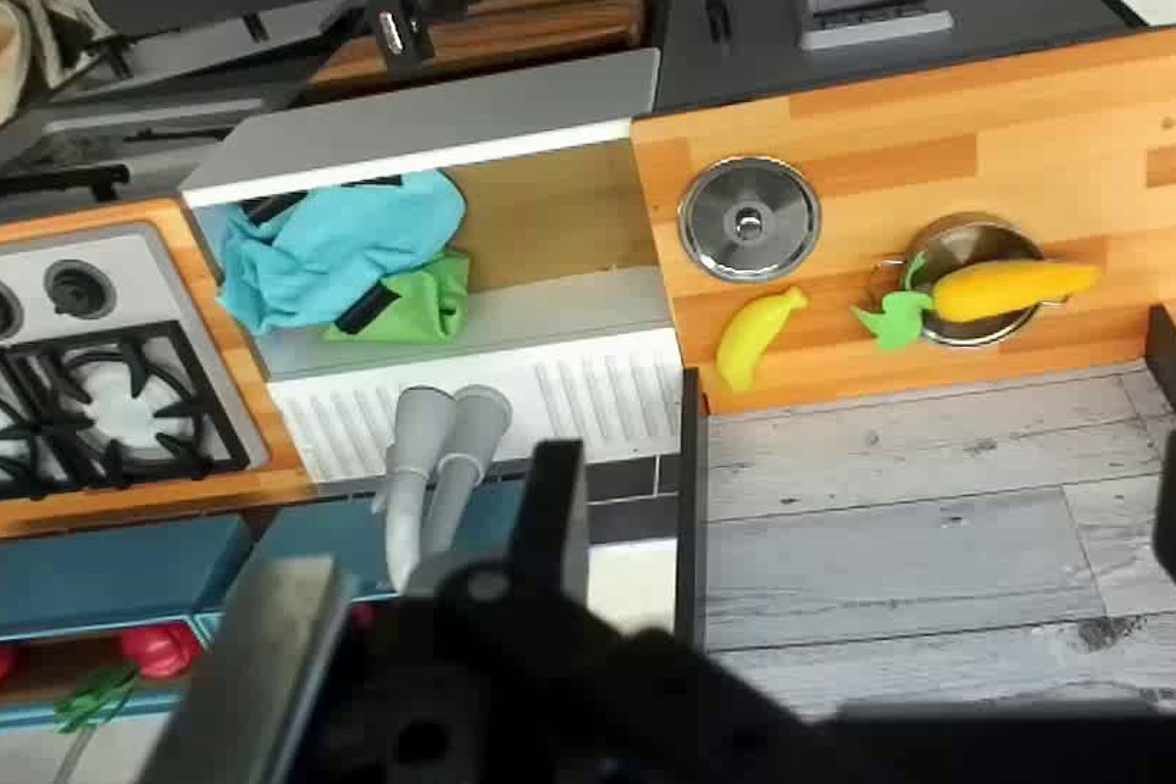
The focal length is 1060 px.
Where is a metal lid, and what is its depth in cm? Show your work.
Position in the image: (752, 206)
Edges: (678, 219), (819, 219)
Span in the image = 819 - 678 = 141 px
Real span ≈ 9.6 cm
Distance from the camera = focal length × real span / span in the image = 1060 × 9.6 / 141 = 72.2 cm
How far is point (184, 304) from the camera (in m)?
0.768
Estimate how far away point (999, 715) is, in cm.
9.5
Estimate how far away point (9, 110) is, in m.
1.184
